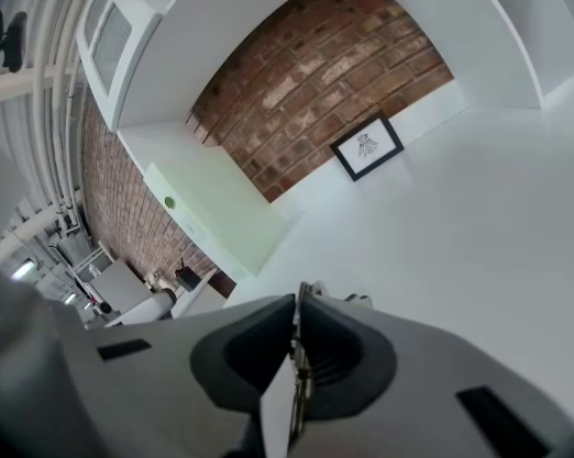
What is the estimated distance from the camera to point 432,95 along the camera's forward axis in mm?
232

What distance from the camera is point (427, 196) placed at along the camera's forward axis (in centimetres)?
16.8

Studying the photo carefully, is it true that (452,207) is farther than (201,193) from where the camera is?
No

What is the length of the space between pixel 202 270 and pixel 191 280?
0.179 meters

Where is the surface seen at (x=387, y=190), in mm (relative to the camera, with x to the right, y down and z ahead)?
(175, -65, 251)

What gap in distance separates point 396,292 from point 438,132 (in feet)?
1.270

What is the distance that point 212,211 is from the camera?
341 mm

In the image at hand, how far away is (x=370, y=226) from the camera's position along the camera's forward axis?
8.57 inches

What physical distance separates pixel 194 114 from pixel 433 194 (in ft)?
2.468

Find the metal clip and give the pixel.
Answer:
[300, 368]

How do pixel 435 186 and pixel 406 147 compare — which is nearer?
pixel 435 186

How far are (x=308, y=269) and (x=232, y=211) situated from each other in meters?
0.234

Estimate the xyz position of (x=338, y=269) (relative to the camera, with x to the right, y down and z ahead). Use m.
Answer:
(0.064, 0.052, 0.201)

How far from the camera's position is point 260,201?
0.485 metres

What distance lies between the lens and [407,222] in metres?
0.168

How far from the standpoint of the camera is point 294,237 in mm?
383

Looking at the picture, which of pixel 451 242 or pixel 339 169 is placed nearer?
pixel 451 242

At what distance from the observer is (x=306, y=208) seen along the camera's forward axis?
19.60 inches
